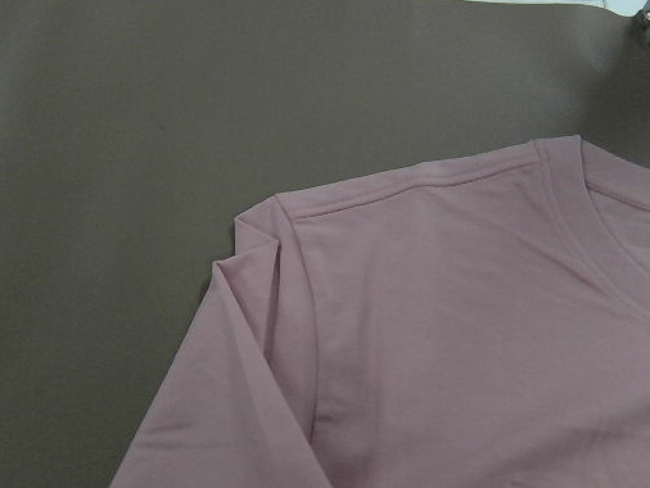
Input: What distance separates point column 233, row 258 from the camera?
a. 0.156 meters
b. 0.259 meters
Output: b
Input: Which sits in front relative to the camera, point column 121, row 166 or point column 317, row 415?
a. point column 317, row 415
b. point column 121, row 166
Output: a
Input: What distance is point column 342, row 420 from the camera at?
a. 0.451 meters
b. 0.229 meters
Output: b
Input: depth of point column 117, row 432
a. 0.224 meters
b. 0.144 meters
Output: a
